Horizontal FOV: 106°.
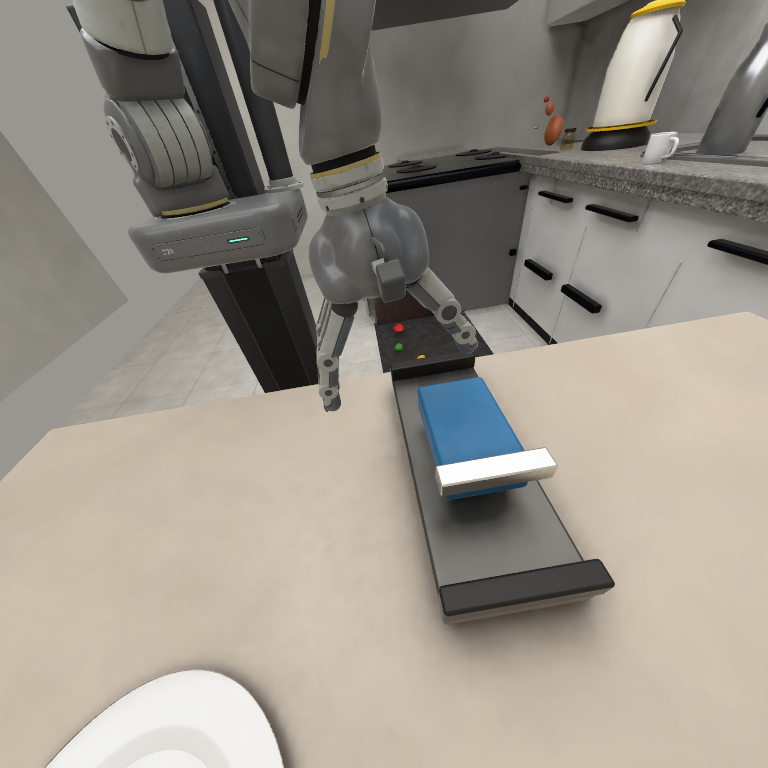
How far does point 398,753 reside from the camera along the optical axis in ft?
0.806

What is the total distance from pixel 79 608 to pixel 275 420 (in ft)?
1.099

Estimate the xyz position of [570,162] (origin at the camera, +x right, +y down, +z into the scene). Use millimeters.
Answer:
(819, -973, 1264)

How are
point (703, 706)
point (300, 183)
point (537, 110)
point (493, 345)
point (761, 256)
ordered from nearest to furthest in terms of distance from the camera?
point (703, 706) < point (300, 183) < point (761, 256) < point (493, 345) < point (537, 110)

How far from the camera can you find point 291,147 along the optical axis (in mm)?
2467

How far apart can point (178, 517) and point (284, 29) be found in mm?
544

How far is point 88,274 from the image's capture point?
2.912 meters

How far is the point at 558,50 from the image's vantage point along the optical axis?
89.61 inches

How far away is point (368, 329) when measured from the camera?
2.211m

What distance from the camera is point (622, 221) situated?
45.84 inches

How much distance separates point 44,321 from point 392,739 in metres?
3.731

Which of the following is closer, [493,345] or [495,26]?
[493,345]

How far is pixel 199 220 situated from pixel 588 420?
73.3 cm

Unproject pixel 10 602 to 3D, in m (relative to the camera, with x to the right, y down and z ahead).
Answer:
(-0.484, 0.283, 0.373)

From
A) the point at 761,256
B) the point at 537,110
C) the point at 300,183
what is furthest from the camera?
the point at 537,110

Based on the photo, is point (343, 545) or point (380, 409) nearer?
point (343, 545)

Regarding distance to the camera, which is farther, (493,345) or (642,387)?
(493,345)

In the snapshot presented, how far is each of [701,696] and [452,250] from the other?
2.040 m

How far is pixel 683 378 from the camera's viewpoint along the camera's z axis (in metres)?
0.515

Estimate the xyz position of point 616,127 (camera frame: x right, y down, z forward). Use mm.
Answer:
(1143, -1261, 1415)

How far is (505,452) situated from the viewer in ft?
1.081

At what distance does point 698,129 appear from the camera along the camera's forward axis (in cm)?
160.7

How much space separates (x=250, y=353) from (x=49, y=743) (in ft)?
2.516
